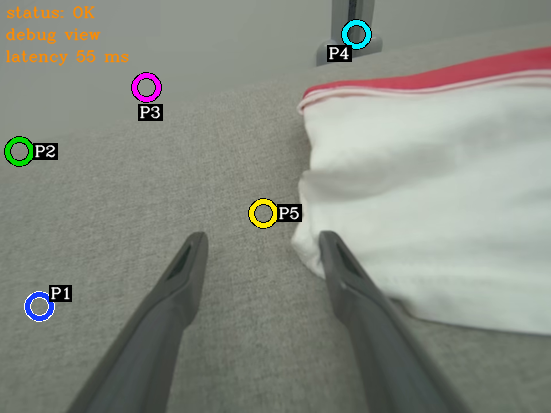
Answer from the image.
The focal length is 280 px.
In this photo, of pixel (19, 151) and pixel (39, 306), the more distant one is pixel (19, 151).
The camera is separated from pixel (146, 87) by 47 cm.
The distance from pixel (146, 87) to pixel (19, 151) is 32 cm.
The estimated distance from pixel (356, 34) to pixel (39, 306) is 56 cm.
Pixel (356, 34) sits 49 cm from the camera.
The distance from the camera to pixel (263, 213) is 12 cm.
